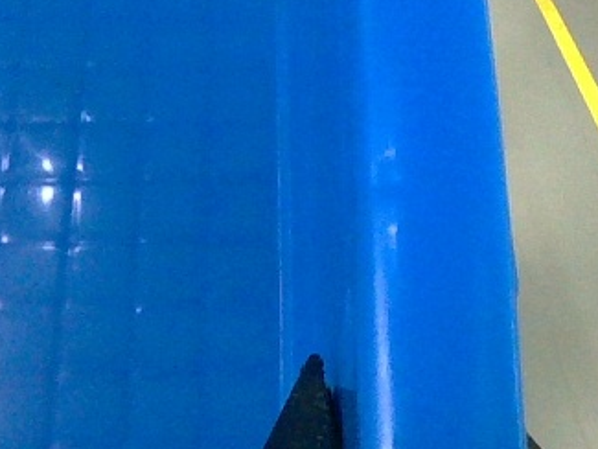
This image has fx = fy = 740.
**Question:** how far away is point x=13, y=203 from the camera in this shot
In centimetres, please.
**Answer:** 24

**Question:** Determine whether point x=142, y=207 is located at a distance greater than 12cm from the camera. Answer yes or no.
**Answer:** yes

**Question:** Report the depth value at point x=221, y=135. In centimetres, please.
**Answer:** 25

